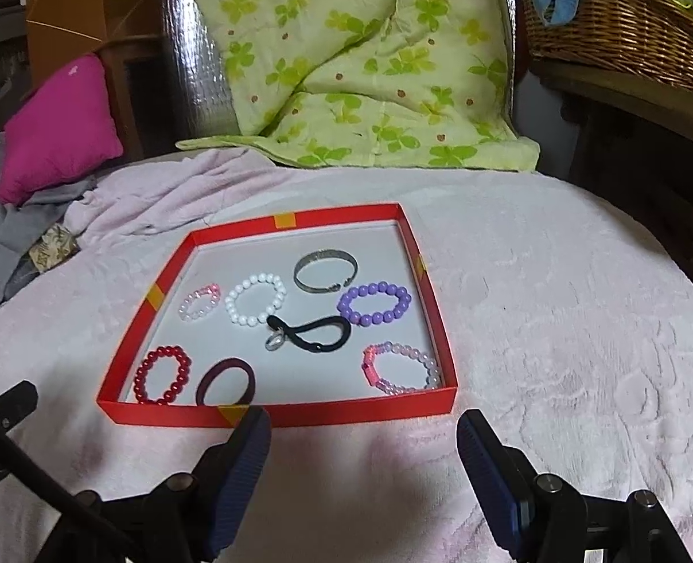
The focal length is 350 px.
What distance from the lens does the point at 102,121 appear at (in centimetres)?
65.5

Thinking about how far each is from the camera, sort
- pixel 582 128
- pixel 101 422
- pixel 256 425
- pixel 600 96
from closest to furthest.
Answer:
pixel 256 425
pixel 101 422
pixel 600 96
pixel 582 128

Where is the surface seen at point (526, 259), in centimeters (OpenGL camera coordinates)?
(20.3, 2.9, -36.3)

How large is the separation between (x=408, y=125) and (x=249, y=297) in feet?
1.97

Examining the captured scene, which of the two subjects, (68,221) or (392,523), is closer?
(392,523)

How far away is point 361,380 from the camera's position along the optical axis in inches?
9.62

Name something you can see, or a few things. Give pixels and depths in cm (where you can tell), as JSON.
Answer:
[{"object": "dark maroon bangle", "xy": [227, 382]}, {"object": "red tray", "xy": [273, 414]}, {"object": "pink blanket", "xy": [584, 346], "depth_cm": 25.3}, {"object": "metal bangle", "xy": [324, 272]}, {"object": "wicker basket", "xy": [612, 24]}, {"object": "black hair tie", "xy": [309, 337]}]

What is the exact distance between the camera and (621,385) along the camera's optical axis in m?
0.21

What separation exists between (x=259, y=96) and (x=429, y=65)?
43.3 cm

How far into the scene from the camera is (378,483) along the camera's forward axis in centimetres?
18.2

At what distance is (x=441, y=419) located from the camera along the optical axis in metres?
0.21

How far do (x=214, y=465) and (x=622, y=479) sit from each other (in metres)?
0.24

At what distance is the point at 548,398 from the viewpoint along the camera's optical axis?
0.712 feet

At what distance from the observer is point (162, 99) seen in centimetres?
91.9

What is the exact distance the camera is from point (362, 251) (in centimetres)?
37.7

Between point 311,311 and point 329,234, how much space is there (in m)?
0.14

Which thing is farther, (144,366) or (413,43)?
(413,43)

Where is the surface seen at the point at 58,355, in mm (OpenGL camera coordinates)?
(-337, -74, -302)
